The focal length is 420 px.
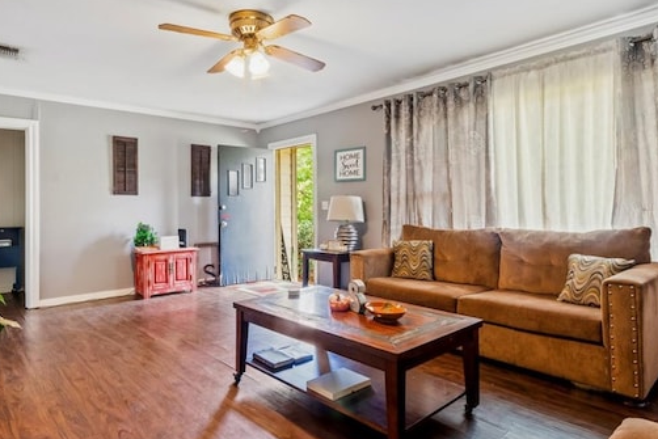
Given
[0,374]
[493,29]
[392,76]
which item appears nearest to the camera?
[0,374]

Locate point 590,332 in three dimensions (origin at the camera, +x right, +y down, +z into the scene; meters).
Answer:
(1.47, 0.64, 2.48)

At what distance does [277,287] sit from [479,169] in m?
3.10

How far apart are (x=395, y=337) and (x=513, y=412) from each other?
89 centimetres

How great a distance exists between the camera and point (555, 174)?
351 centimetres

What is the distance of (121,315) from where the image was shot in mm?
4168

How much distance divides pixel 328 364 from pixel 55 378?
1.77m

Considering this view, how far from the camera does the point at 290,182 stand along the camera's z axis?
6822 millimetres

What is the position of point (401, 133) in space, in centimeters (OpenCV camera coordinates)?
(74, -88, 451)

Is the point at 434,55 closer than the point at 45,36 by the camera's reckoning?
No

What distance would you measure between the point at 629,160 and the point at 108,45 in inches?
155

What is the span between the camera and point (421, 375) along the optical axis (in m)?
2.51

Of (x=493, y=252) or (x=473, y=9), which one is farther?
(x=493, y=252)

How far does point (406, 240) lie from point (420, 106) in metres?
1.35

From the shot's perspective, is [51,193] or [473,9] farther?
[51,193]

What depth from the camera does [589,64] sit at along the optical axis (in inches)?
132

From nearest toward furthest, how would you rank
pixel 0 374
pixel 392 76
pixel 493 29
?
pixel 0 374, pixel 493 29, pixel 392 76

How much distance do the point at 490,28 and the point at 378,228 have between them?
2.25 m

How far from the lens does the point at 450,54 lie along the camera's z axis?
3792 millimetres

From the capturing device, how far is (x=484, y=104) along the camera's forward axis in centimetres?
391

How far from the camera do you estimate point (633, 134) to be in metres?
3.12

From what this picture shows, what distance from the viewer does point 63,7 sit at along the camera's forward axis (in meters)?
2.65

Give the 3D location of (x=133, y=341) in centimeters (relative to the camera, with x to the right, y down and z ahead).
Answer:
(-162, 101, 334)
